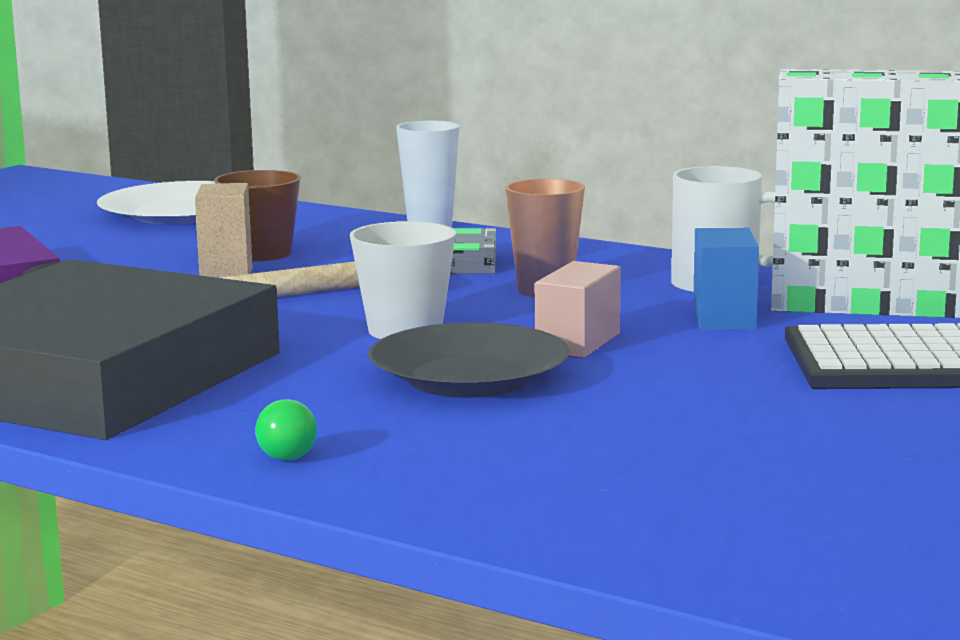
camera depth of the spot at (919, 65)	3.92 m
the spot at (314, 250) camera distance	1.80 m
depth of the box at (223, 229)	1.65 m
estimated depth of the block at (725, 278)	1.49 m
